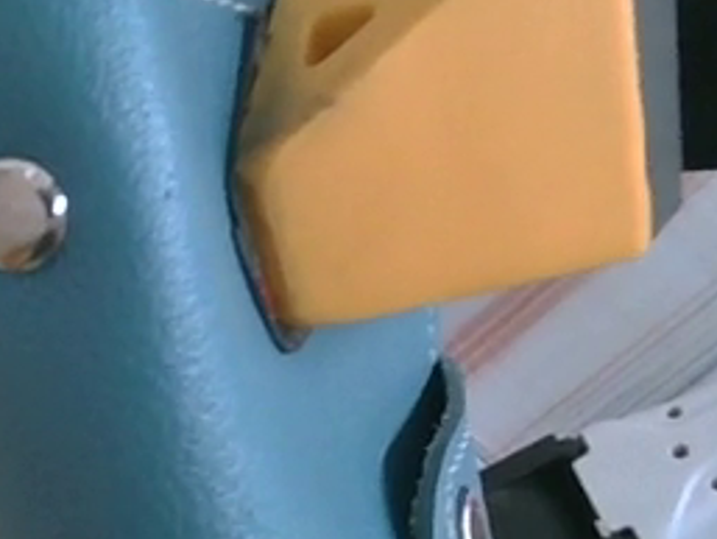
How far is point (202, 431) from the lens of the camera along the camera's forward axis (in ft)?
0.221

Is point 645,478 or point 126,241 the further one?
point 645,478

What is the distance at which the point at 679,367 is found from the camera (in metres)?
0.758

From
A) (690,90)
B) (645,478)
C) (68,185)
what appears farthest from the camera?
(645,478)

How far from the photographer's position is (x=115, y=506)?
0.217 ft

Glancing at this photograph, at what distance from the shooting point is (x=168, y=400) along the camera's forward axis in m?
0.066

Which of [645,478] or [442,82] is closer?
[442,82]

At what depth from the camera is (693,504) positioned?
1.364 ft

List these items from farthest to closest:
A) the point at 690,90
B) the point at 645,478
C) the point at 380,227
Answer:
the point at 645,478 → the point at 690,90 → the point at 380,227

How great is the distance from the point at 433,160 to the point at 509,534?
373 mm

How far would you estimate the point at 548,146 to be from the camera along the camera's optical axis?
0.289 feet

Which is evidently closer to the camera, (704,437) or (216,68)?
(216,68)

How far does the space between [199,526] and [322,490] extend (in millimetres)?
14

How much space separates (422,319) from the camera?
0.114m

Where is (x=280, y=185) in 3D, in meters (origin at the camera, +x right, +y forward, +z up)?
(-0.006, 0.077, 0.006)

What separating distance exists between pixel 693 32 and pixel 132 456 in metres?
0.100

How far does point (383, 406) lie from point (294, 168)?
0.093 feet

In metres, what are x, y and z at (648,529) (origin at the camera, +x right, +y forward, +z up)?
(0.107, 0.415, -0.097)

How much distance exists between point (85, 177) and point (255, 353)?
18 millimetres

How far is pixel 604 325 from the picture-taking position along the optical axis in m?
0.754

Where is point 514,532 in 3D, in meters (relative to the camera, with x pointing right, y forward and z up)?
(0.061, 0.435, -0.104)

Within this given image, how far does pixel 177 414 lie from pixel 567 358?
71.9cm

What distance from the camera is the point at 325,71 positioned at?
8.0 cm
